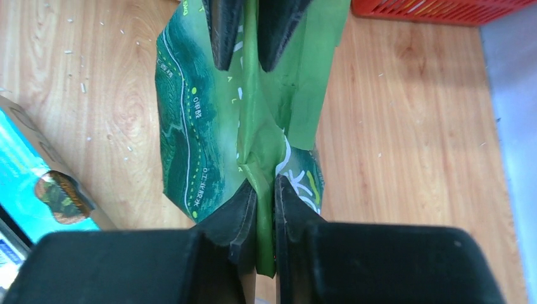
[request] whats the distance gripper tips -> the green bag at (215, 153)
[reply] 4.3 centimetres.
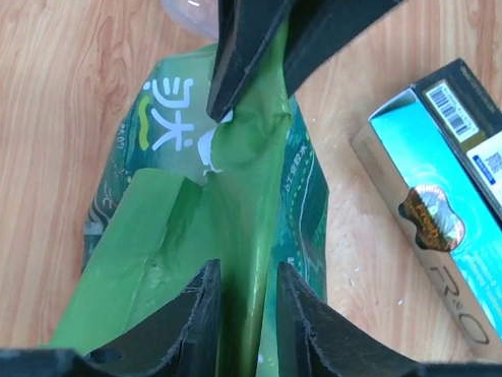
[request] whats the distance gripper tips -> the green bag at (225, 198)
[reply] 2.7 centimetres.
